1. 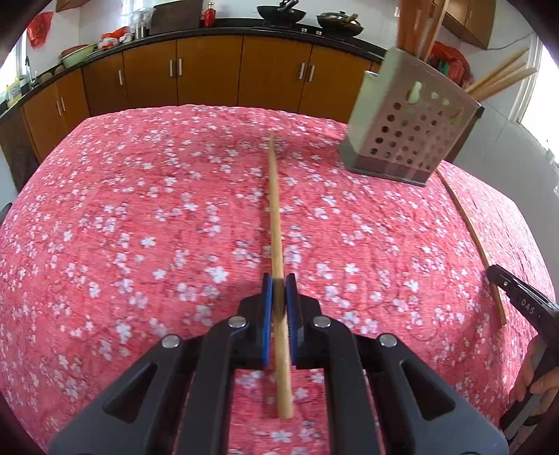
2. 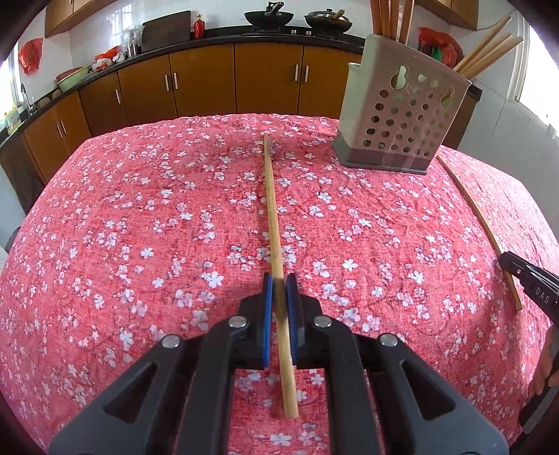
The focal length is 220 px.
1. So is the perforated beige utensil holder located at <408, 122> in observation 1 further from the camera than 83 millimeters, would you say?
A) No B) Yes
B
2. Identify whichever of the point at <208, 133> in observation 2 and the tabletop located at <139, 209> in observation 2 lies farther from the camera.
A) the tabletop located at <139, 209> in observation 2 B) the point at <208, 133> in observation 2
B
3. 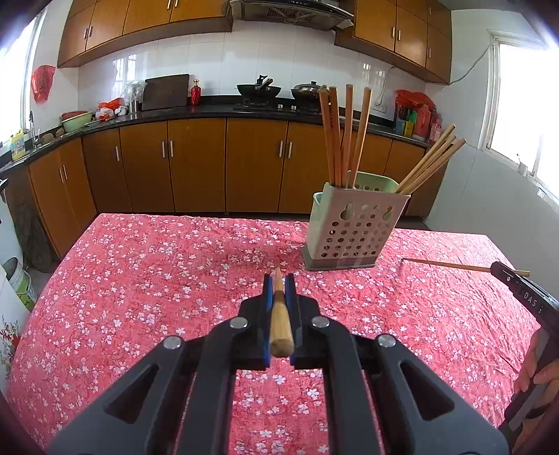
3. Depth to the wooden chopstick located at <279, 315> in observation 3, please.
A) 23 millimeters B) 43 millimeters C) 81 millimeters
C
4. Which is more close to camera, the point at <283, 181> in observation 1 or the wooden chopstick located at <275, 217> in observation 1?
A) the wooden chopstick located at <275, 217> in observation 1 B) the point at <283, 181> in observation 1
A
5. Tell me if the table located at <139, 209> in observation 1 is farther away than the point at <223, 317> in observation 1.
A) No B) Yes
B
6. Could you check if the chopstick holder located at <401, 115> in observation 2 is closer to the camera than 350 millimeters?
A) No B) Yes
B
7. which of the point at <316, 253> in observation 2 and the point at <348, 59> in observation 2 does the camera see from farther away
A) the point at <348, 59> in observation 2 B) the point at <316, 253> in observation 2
A
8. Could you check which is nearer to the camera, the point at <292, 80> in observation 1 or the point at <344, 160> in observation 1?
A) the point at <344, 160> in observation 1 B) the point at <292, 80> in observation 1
A
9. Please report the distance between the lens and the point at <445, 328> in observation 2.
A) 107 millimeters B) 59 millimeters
A
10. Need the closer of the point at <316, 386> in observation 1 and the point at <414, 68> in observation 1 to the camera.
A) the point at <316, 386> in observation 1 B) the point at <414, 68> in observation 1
A
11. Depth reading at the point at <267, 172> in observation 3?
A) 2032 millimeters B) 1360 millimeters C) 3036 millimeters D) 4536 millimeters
B
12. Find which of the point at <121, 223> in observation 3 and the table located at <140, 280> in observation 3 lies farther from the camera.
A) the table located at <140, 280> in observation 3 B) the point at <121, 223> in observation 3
B
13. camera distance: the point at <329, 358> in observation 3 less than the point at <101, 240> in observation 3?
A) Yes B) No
A
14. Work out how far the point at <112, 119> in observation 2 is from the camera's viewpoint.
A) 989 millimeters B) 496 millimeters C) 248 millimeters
A
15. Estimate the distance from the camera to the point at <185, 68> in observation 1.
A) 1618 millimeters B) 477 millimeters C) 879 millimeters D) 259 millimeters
C
